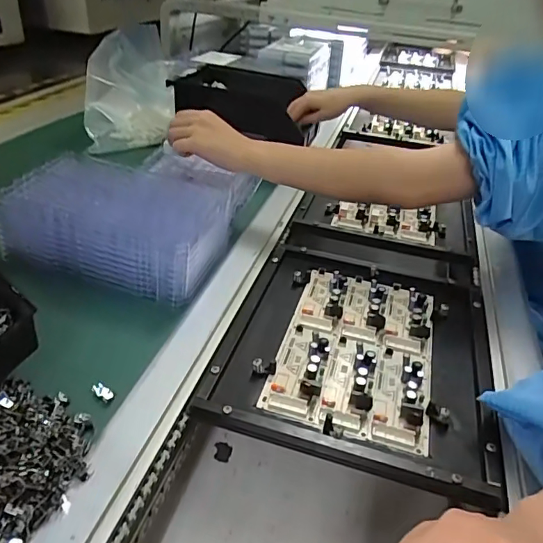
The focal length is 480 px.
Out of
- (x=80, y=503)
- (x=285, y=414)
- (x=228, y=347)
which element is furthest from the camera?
(x=228, y=347)

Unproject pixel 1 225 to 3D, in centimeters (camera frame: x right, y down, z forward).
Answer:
(-26.6, -4.5, 46.8)

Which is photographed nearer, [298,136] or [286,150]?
[286,150]

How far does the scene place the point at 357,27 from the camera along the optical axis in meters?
1.05

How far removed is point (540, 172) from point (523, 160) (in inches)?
0.74

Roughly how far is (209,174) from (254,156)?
8.8cm

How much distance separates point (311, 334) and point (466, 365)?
0.14 m

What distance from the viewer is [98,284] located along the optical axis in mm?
478

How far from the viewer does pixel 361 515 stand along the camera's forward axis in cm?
43.0

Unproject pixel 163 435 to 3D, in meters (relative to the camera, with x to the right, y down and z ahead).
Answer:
(-0.081, 0.123, 0.358)

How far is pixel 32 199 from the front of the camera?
1.520 ft

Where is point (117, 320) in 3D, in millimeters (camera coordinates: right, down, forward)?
(-145, 46, 448)

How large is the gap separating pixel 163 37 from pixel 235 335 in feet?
3.69

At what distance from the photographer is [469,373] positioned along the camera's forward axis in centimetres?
43.4

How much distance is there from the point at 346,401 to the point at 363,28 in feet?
3.07

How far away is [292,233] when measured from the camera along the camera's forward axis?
2.023ft

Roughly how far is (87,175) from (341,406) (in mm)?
360

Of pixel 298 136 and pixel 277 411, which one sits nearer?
pixel 277 411

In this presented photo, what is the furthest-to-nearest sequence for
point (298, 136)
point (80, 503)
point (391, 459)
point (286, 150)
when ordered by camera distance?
point (298, 136), point (286, 150), point (391, 459), point (80, 503)

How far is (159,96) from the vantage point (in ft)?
2.53

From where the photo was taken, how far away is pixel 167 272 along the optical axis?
0.46 meters

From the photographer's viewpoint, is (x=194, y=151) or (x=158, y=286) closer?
(x=158, y=286)

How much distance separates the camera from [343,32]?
3.461 ft
